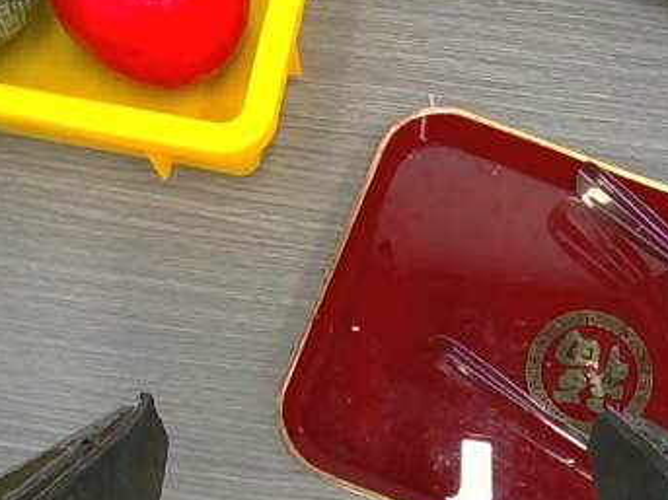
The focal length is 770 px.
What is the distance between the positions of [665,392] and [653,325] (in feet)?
0.096

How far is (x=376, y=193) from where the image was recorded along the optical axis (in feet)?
1.129

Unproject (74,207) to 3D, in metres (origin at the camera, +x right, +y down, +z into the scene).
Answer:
(-0.114, -0.018, 0.354)

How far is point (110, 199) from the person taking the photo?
1.164 ft

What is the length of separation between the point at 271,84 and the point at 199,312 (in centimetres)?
10.3

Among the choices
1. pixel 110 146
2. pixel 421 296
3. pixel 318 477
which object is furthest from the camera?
pixel 110 146

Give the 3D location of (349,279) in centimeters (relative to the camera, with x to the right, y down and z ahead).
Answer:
(0.7, 1.3, 33.5)

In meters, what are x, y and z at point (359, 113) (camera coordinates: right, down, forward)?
(0.012, -0.062, 0.361)

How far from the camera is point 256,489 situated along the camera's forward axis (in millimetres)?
314

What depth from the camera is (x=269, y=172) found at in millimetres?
355

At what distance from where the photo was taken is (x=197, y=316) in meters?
0.337

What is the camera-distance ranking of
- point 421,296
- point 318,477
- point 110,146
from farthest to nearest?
point 110,146 → point 421,296 → point 318,477

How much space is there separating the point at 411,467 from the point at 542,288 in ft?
0.317

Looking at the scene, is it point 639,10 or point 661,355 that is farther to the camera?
point 639,10

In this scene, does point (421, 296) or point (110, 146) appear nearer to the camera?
point (421, 296)

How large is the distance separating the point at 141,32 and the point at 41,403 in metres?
0.158

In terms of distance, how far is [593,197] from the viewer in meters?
0.336

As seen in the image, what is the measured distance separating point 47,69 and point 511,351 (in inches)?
9.61

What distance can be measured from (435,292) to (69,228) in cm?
16.4

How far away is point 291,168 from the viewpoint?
1.164 feet

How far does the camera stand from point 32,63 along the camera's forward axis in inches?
14.50

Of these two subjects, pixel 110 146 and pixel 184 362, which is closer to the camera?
pixel 184 362

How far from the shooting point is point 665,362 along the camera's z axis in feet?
1.041
